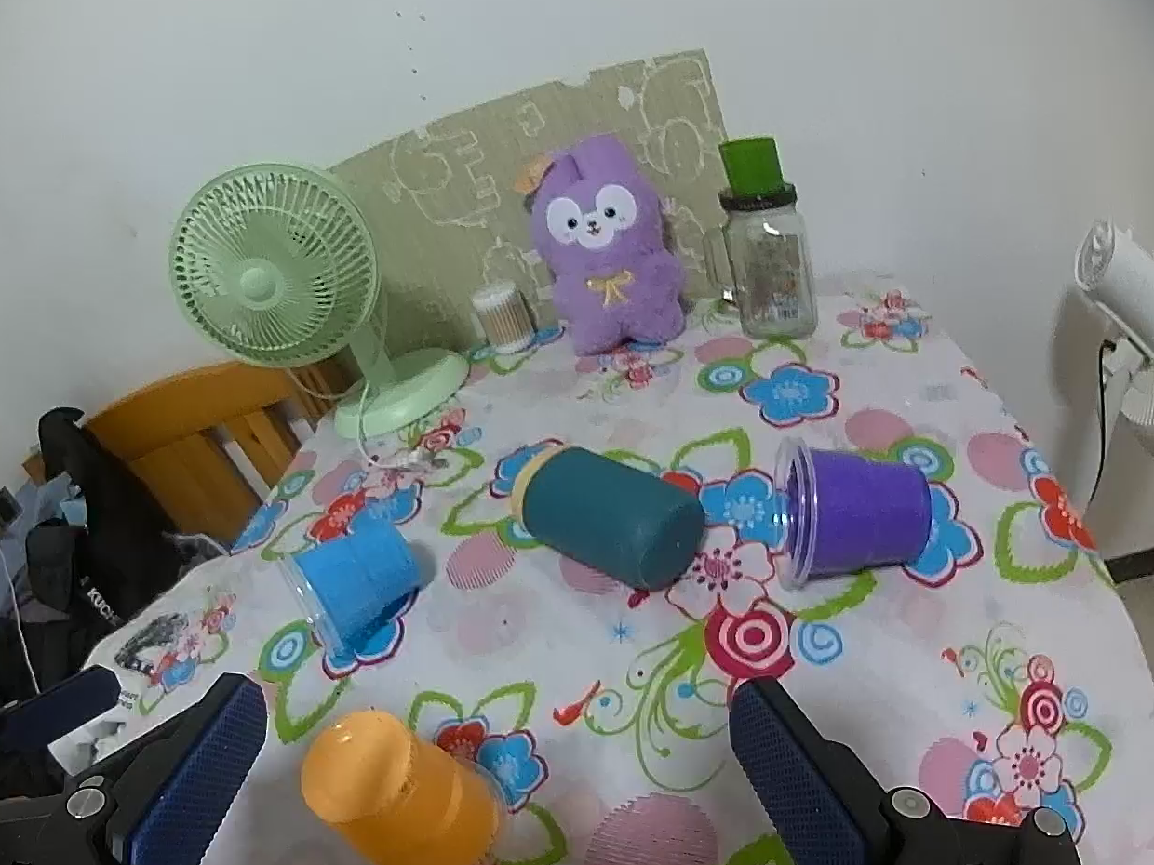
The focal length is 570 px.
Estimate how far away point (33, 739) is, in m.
0.148
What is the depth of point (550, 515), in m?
0.339
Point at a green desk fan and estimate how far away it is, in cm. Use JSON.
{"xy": [275, 278], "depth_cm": 46.2}
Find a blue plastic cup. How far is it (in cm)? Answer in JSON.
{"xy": [353, 580], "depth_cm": 35.4}
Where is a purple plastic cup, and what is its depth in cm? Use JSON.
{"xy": [854, 513], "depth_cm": 23.7}
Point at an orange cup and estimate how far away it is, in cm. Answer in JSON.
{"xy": [405, 803], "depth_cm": 19.5}
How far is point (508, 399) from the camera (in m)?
0.565
